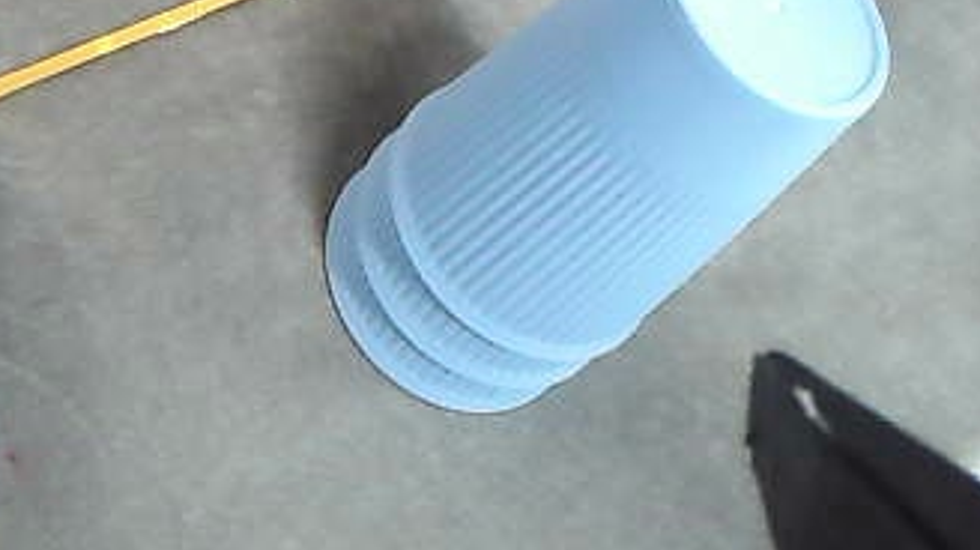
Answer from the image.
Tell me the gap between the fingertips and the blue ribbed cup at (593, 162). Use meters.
0.180

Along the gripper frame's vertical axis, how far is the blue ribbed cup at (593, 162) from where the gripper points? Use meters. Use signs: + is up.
-0.050

